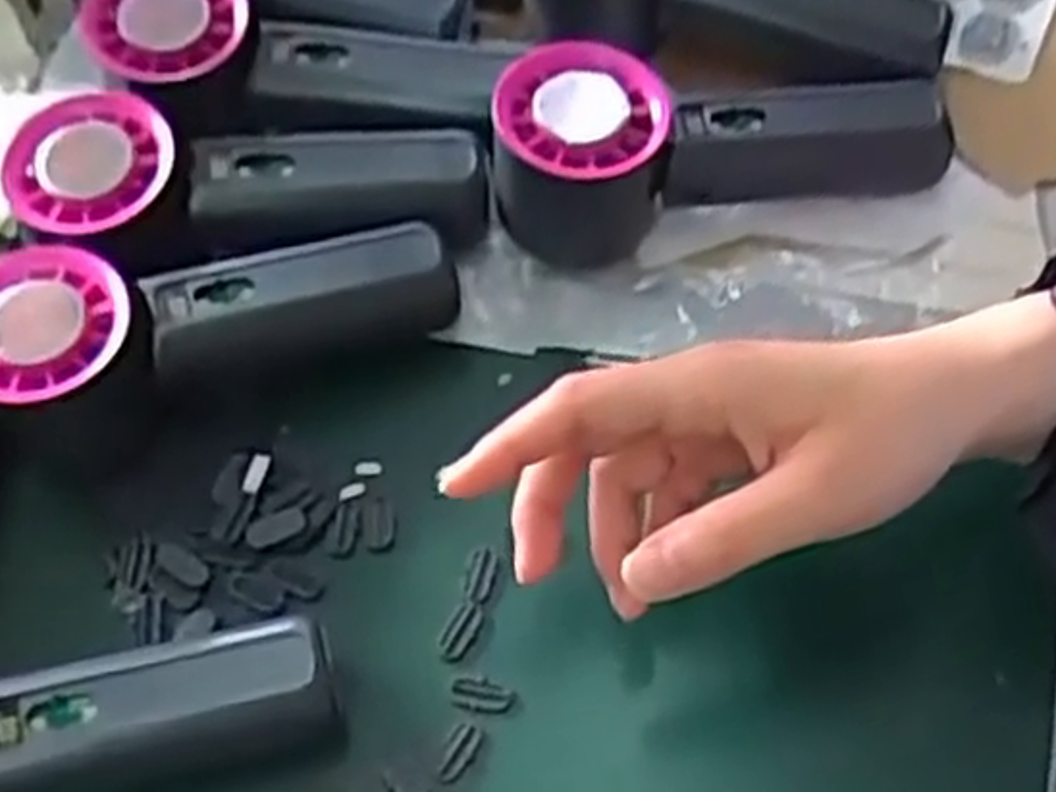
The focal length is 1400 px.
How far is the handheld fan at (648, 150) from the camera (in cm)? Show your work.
Endpoints: (491, 150), (953, 150)
Physical size ≈ 16.0 cm
Size in pixels = 953 - 491 = 462 px
Depth = focal length × physical size / size in pixels = 1400 × 16.0 / 462 = 48.5 cm
